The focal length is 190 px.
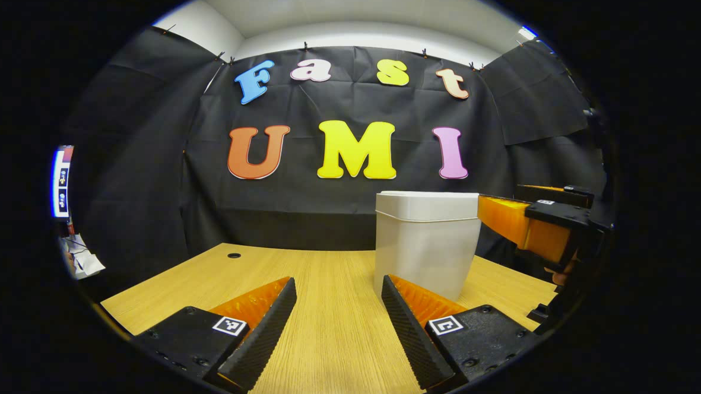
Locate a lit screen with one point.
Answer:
(59,181)

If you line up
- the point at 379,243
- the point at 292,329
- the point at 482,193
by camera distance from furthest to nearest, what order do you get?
the point at 482,193, the point at 379,243, the point at 292,329

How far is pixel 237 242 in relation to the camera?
70.7 cm

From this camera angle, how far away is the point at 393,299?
0.11m

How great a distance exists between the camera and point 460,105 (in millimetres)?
788

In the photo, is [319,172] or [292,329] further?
[319,172]

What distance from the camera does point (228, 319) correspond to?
0.06m

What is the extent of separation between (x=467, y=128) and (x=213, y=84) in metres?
1.39

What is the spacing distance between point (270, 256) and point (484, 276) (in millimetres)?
696

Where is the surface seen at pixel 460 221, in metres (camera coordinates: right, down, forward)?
(0.182, 0.045, 0.274)

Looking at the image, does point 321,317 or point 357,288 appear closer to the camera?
point 321,317

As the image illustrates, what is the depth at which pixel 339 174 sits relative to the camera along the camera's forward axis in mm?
764

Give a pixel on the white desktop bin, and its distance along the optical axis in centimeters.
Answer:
(424, 247), 27.3 centimeters

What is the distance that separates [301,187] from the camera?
73.8cm

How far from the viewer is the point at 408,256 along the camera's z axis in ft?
0.91

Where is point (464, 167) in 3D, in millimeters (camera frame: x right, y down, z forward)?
(531, -158, 761)

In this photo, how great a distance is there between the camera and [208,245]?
0.69m

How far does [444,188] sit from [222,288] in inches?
34.83

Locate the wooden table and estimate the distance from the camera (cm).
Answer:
(320, 261), 58.0 cm

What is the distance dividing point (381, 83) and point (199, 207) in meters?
1.13
